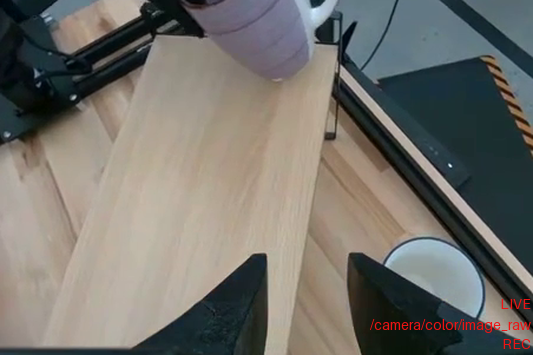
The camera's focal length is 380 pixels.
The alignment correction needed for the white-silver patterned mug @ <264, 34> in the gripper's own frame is 2 cm to the left and 7 cm up.
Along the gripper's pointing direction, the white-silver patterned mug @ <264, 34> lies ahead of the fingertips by 22 cm.
